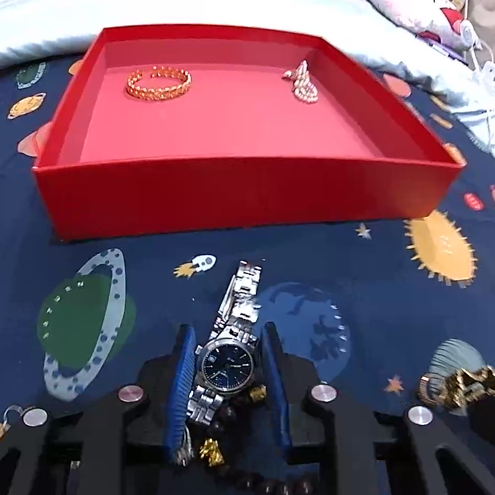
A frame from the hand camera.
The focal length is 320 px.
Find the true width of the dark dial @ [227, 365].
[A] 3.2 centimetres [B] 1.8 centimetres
B
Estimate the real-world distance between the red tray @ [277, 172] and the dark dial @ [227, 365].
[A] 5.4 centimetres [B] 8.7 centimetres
B
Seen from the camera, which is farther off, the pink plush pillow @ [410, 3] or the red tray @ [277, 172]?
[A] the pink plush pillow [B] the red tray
A
